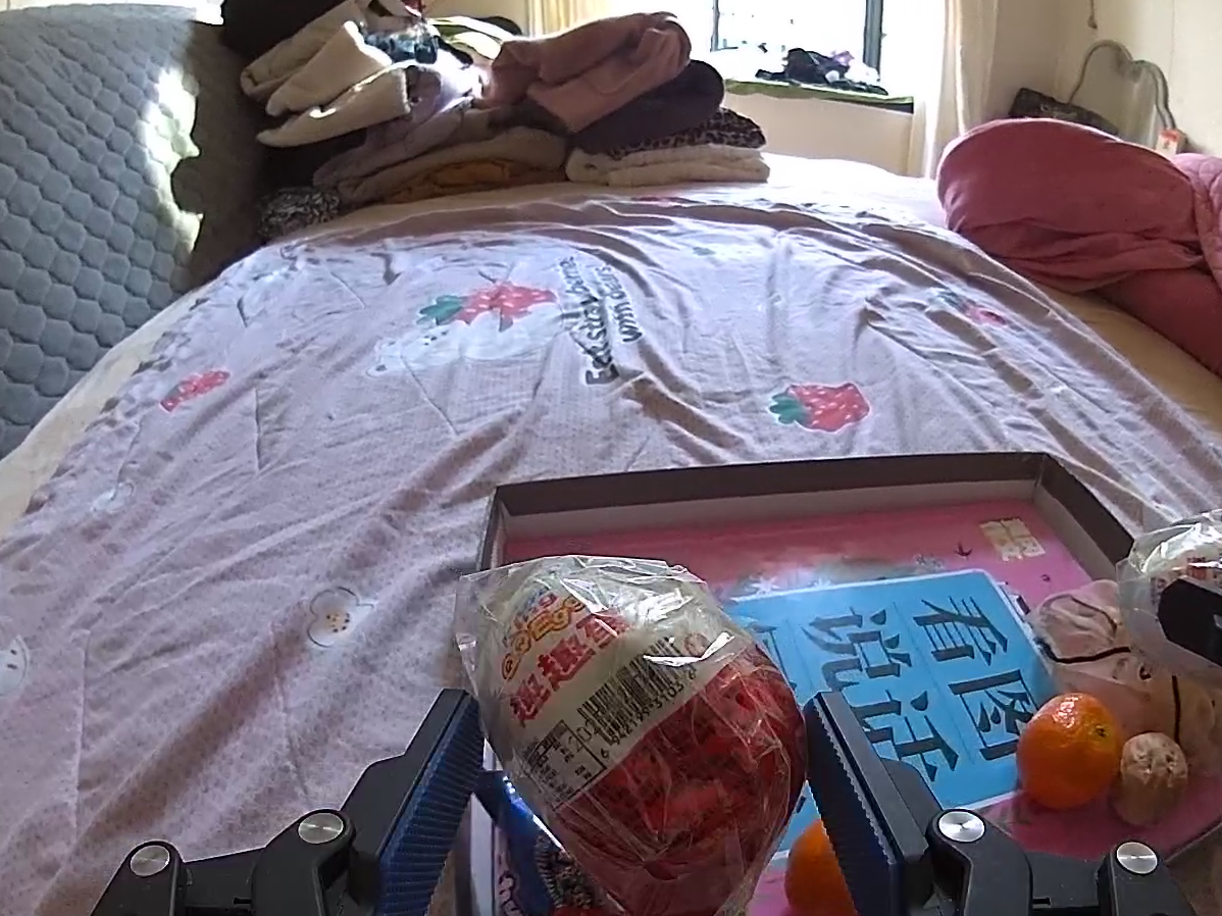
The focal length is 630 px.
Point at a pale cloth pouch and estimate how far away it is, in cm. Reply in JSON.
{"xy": [1087, 635], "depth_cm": 20.6}
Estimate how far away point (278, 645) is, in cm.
23.1
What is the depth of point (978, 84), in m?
1.982
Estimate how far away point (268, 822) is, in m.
0.175
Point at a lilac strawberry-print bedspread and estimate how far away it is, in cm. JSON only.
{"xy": [557, 350], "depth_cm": 43.5}
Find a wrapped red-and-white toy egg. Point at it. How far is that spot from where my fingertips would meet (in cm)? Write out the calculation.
Where the fingertips would meet: at (647, 702), depth ≈ 13.1 cm
Wrapped red-and-white toy egg: at (639, 738), depth ≈ 9.6 cm
Ahead = object depth − fingertip depth = 9.6 − 13.1 = -3.5 cm
Right of the fingertips ≈ -0.1 cm
Down from the fingertips ≈ -0.3 cm
Distance = √(ahead² + right² + down²) = √((-3.5)² + (-0.1)² + (-0.3)²) = 3.5 cm
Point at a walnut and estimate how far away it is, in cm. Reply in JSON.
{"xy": [1154, 763], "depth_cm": 15.6}
